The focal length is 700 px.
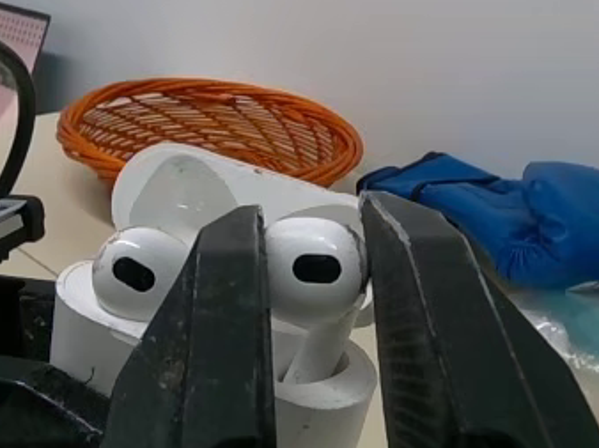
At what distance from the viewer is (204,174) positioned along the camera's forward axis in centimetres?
12.6

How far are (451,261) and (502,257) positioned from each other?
44.7cm

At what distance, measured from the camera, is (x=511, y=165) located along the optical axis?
658mm

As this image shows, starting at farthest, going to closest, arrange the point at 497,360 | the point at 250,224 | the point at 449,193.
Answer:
the point at 449,193 > the point at 250,224 > the point at 497,360

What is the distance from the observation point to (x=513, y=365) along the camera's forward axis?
6.7 cm

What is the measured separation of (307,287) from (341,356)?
0.058ft

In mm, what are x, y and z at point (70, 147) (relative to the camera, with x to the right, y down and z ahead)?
(-184, -61, 541)

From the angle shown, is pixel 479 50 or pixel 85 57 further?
pixel 85 57

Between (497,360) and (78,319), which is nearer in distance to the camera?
(497,360)

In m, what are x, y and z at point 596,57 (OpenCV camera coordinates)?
(0.254, -0.143, 0.594)

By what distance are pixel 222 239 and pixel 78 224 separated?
0.51 metres

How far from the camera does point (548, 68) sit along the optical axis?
0.62 meters

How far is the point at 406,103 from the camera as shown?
703mm

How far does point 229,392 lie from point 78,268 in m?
0.06

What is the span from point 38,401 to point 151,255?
0.085ft

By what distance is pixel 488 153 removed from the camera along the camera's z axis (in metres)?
0.67

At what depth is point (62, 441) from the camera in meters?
0.10

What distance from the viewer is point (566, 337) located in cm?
47.9

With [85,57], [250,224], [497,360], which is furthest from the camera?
[85,57]

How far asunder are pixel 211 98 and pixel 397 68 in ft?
0.65

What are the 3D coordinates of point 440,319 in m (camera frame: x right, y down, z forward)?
(0.014, 0.009, 0.070)

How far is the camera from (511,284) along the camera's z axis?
52.0cm

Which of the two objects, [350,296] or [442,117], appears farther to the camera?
[442,117]
